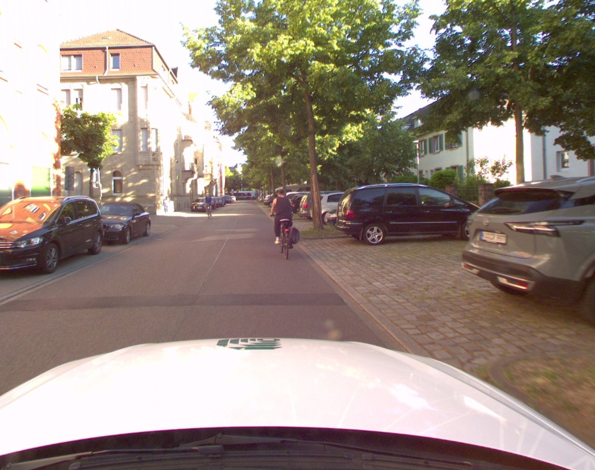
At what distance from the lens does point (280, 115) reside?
53.8 feet

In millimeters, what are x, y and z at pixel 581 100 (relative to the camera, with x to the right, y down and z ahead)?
(8137, -3918, 12194)

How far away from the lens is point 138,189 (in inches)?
1232

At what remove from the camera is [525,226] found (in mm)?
4689

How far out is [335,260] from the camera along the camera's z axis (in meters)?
9.22

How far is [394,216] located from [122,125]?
27323mm

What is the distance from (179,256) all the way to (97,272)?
7.68 feet

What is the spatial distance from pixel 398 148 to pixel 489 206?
18.7 metres

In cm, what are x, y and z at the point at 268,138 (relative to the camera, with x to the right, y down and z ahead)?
(-205, -631, 2511)

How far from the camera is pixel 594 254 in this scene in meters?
4.58

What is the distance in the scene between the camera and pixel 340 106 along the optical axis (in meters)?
14.1

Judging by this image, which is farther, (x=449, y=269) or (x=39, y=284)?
(x=449, y=269)

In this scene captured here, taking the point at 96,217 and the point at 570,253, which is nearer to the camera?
the point at 570,253

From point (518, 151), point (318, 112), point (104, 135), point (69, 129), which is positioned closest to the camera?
point (518, 151)

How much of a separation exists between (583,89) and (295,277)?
443 inches

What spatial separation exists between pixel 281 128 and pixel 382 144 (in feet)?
33.1

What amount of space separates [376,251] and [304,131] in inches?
284

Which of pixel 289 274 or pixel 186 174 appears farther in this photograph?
pixel 186 174

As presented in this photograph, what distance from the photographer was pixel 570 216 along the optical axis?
458 cm

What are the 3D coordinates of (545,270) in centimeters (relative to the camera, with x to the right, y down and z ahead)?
(256, 34, 458)

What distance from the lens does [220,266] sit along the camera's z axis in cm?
844

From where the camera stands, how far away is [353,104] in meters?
12.8

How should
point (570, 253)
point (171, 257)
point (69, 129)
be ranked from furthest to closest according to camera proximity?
1. point (69, 129)
2. point (171, 257)
3. point (570, 253)
